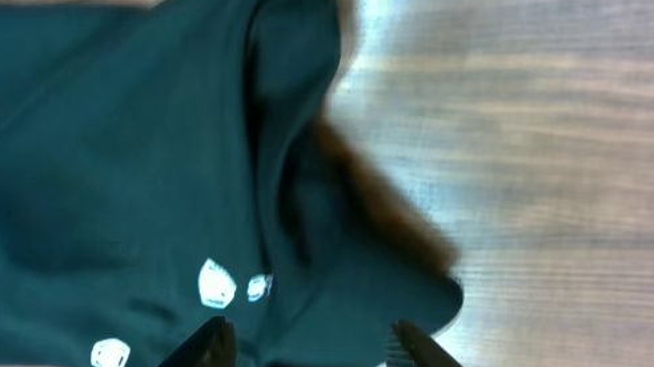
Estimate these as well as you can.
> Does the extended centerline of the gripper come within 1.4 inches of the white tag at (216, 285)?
No.
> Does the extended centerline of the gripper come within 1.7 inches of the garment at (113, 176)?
No.
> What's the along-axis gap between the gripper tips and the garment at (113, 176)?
5 inches.
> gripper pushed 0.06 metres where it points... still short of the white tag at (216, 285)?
Yes.
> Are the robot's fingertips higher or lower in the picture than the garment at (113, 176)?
Lower.
